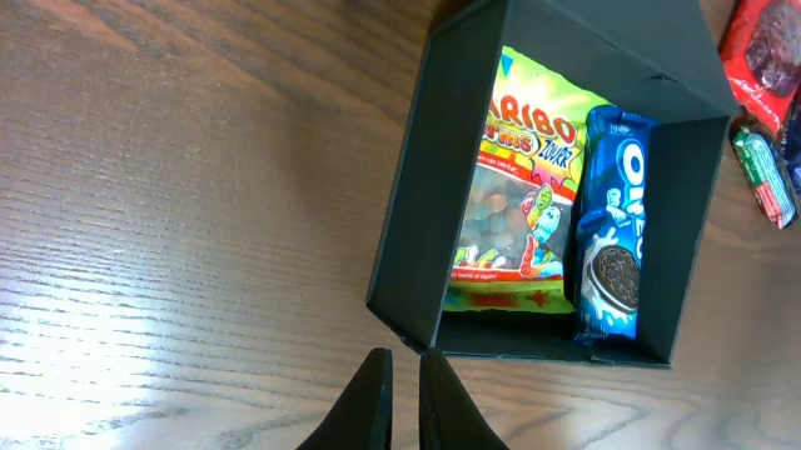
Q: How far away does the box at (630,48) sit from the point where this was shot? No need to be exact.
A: 23 centimeters
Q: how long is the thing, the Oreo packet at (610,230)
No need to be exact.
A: 17 centimeters
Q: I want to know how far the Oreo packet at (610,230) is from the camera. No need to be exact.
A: 29 centimeters
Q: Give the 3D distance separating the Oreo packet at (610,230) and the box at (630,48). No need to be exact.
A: 12 centimeters
